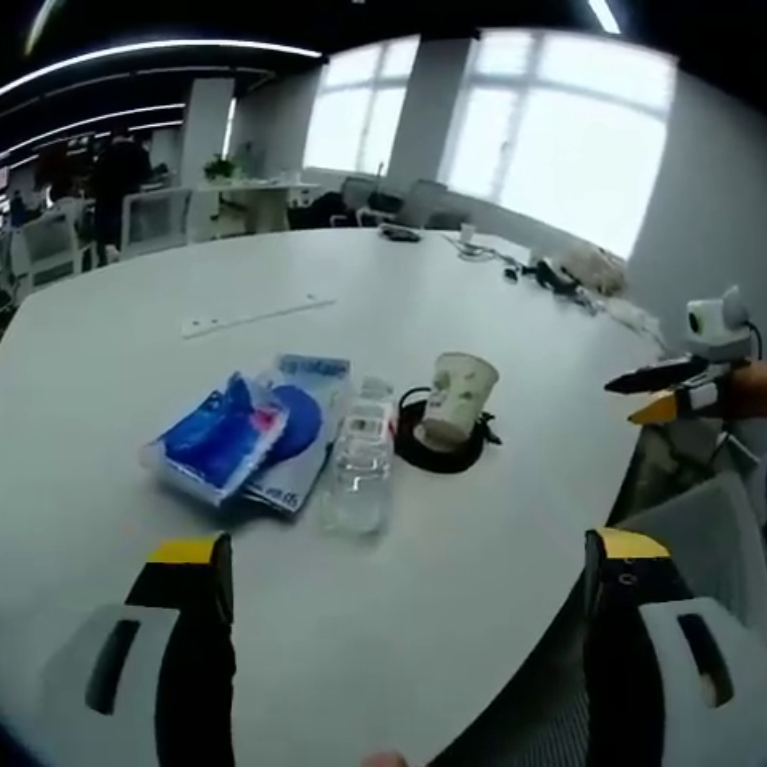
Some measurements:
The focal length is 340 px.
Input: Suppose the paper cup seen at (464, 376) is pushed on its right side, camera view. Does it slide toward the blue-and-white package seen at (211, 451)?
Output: yes
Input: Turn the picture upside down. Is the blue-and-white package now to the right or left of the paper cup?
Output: right
